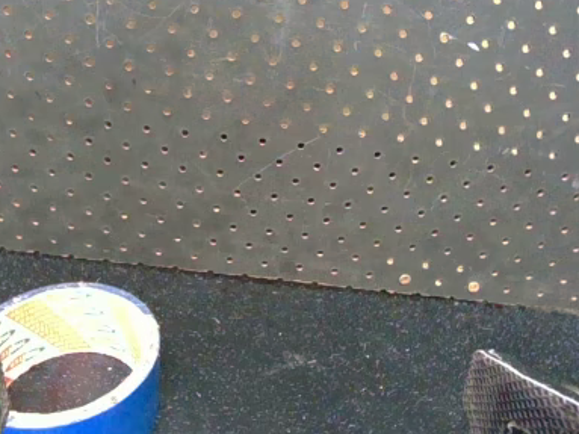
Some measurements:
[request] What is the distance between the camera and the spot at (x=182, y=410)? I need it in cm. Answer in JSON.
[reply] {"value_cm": 26}
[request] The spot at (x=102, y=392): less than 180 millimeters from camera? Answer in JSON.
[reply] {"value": false}
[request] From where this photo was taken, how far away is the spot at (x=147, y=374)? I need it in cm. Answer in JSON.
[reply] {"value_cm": 22}
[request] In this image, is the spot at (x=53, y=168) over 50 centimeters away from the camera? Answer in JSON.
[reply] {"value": false}
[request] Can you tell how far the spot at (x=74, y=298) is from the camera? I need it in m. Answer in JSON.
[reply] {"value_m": 0.25}
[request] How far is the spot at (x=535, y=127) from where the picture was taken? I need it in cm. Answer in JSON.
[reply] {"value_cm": 35}
